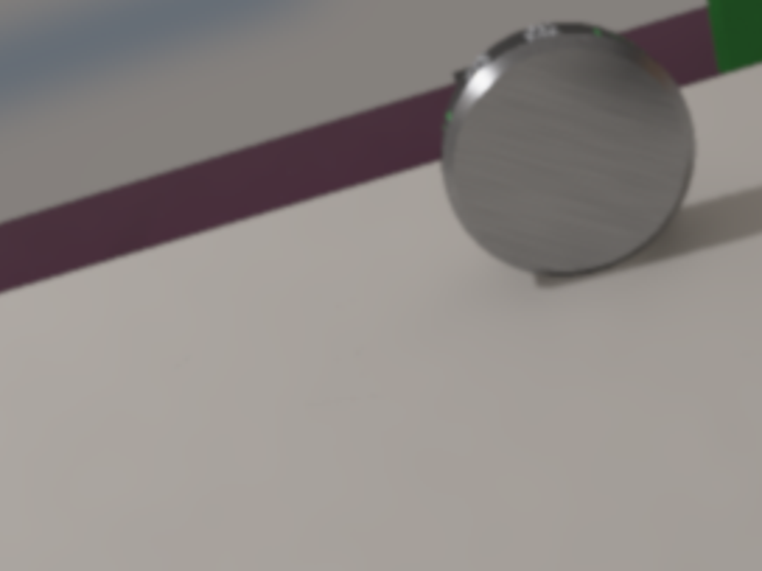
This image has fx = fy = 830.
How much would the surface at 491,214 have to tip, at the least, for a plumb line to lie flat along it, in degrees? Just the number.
0
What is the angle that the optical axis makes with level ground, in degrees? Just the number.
23
